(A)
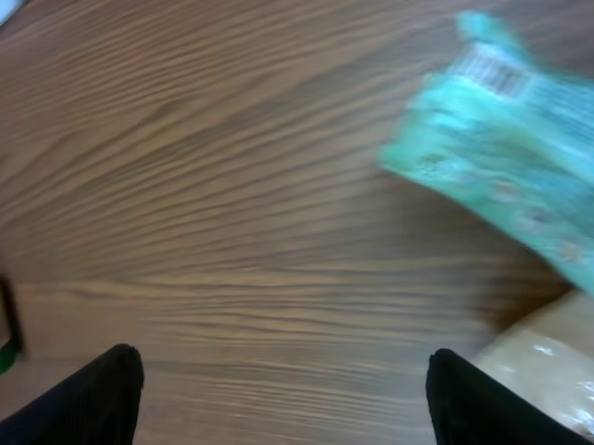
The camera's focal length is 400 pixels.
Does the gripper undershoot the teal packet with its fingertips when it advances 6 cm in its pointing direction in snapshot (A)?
Yep

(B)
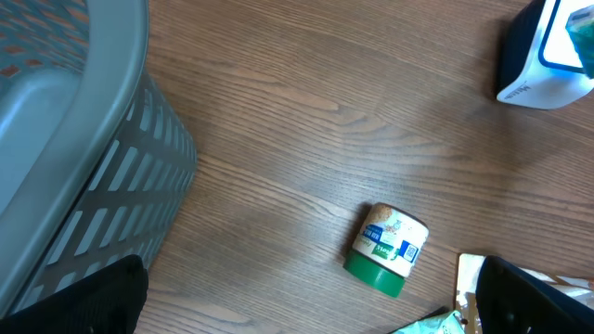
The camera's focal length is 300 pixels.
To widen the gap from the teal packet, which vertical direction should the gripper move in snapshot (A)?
Down

